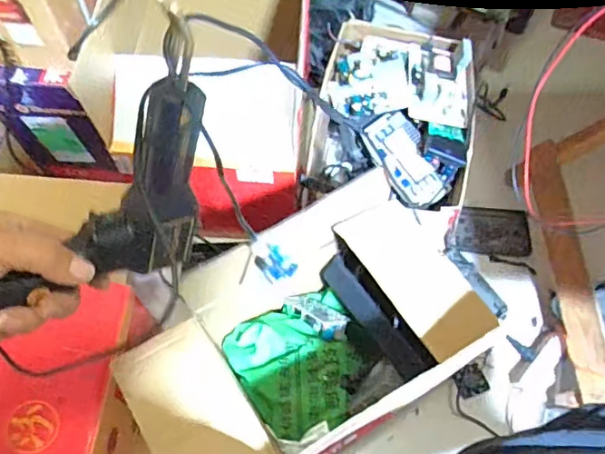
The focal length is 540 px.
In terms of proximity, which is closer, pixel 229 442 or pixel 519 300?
pixel 229 442

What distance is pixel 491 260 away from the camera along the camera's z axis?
40.37 inches

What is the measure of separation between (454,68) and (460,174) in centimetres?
19.2

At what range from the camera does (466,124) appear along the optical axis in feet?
3.093

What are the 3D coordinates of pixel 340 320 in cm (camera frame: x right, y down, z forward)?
(5.6, 13.7, 79.5)

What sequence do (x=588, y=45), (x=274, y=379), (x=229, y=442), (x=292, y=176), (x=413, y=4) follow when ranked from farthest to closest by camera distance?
(x=413, y=4)
(x=588, y=45)
(x=292, y=176)
(x=274, y=379)
(x=229, y=442)

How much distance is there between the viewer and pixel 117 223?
1.264 feet

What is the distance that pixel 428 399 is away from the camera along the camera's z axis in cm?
90.9

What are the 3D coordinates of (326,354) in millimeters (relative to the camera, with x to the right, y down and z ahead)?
(34, 180, 761)

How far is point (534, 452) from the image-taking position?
0.463m

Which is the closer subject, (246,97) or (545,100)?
(246,97)

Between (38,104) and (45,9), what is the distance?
164mm

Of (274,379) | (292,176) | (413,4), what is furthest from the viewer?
(413,4)

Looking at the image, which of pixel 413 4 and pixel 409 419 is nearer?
pixel 409 419

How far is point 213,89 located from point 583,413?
0.603 m

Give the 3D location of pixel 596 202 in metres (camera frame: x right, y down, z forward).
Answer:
(0.661, -0.054, 1.215)

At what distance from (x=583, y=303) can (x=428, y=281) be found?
34.7 cm

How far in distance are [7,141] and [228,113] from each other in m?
0.392

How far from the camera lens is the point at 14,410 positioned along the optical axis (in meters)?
0.589

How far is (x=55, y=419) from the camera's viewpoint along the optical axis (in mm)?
611

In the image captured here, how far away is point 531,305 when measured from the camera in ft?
3.181

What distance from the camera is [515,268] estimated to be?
101.5 centimetres

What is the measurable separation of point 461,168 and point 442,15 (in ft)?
1.743
